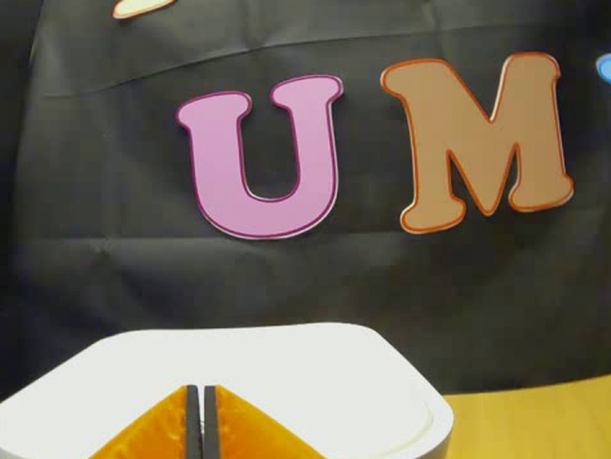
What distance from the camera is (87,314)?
784 millimetres

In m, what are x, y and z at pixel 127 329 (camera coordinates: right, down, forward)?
(-0.359, 0.244, 0.771)

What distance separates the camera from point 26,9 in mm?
692

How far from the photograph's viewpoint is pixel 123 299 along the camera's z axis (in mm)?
763

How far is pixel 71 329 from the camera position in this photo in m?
0.782

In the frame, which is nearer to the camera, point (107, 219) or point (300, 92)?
point (300, 92)

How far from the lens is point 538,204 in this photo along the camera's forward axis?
1.951ft

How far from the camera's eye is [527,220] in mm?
601

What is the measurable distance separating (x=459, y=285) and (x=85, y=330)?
0.761 meters

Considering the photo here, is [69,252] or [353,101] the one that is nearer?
[353,101]

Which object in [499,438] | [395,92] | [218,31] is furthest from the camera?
[218,31]

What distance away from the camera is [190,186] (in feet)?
2.334

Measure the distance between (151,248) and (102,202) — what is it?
0.525 ft

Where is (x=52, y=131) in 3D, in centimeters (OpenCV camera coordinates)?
(-56.5, -25.1, 76.9)

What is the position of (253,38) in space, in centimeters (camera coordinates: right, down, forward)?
(-7.9, -39.6, 67.1)

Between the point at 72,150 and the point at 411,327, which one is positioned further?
the point at 72,150

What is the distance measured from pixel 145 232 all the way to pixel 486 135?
638 millimetres

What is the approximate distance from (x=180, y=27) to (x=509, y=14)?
642 millimetres

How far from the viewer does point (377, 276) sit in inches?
25.94

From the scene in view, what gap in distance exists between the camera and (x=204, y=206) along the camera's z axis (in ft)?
2.319

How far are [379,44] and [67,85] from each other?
69.1 centimetres

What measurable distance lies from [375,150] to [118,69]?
22.39 inches

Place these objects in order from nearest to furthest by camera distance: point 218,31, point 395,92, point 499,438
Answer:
point 499,438 → point 395,92 → point 218,31
